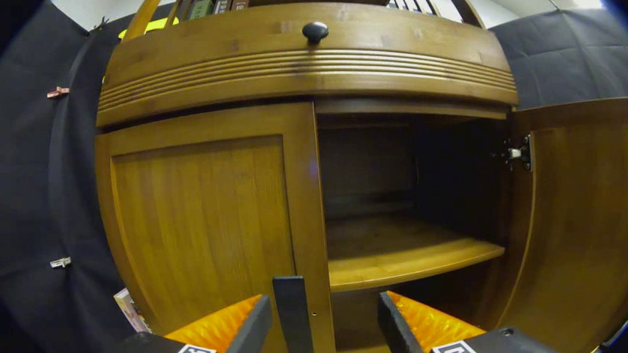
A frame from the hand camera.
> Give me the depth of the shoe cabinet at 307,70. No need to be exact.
22 centimetres.
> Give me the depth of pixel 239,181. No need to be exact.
24 centimetres.
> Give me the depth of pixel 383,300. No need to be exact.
12 centimetres.
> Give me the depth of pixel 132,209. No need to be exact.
23 centimetres.
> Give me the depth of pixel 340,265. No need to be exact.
31 centimetres.
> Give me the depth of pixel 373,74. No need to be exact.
23 centimetres.
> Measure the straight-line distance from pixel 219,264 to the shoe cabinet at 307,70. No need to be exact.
26 centimetres.
